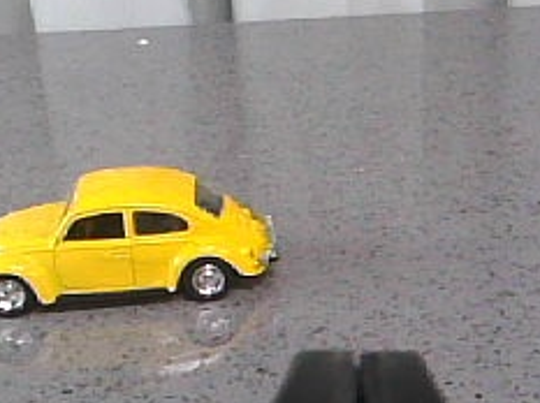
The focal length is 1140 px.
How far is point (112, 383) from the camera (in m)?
0.358
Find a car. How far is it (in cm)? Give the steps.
Position in the image: (135, 225)
Edge pixels: (107, 171), (117, 293)
Apparent size = sqrt((117 - 107)**2 + (293 - 171)**2) = 122 px
Real size ~ 4.4 cm
Depth = focal length * real size / apparent size = 1140 * 4.4 / 122 = 41.1 cm
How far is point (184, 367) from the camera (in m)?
0.365
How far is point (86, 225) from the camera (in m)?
0.395
